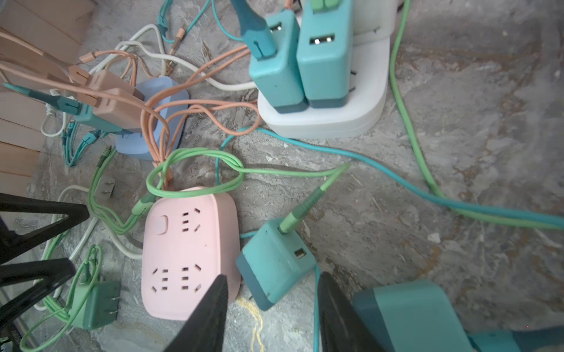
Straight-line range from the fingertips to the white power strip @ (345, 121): 10.5 centimetres.
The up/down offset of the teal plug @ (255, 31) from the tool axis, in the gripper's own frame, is 10.1 centimetres up.
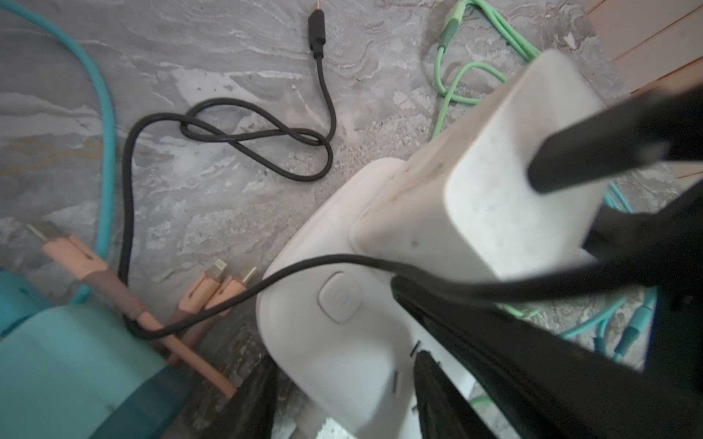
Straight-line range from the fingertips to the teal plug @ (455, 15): 21.2 centimetres.
